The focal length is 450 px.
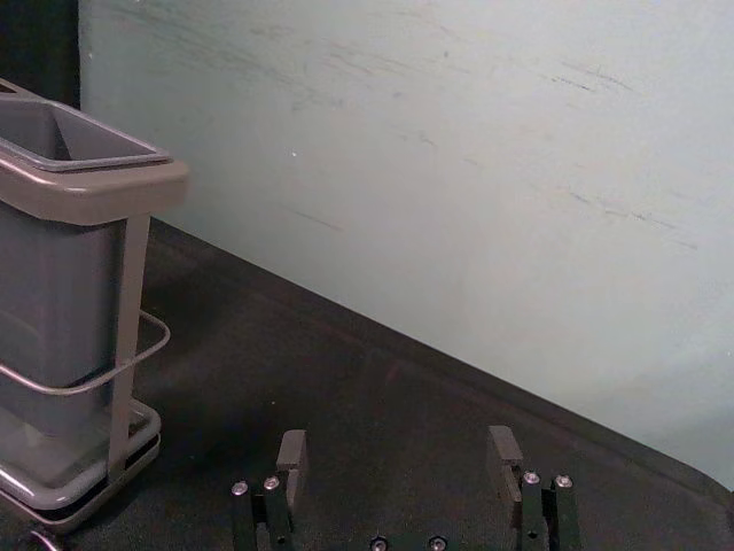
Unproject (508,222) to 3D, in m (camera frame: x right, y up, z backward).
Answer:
(0.211, 0.081, -0.670)

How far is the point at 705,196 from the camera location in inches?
22.79

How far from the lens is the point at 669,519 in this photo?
1.095ft

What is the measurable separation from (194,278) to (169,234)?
7.1 centimetres

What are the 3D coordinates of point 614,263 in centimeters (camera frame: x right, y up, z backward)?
(35.5, 1.9, -64.4)

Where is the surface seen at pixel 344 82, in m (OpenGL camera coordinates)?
(-0.032, 0.290, -0.671)

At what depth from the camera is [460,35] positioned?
60.3 centimetres

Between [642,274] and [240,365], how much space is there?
57.6cm

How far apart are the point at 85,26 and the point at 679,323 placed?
1.065 m

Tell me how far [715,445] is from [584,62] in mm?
608

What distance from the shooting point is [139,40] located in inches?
29.44

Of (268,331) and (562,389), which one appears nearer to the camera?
(268,331)

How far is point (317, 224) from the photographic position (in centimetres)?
76.8

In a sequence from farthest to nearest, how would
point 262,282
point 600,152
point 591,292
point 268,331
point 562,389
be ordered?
point 562,389 > point 591,292 > point 600,152 > point 262,282 > point 268,331

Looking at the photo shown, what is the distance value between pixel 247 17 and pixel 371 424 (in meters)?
0.640

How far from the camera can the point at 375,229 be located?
0.739m

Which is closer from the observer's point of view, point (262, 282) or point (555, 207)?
point (262, 282)

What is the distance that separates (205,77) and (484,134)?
1.504ft

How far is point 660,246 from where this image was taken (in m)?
0.616

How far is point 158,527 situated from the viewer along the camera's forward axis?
230 mm

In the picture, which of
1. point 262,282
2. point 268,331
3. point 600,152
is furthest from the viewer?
point 600,152

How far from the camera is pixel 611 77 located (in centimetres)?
56.6

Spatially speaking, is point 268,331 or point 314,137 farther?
point 314,137
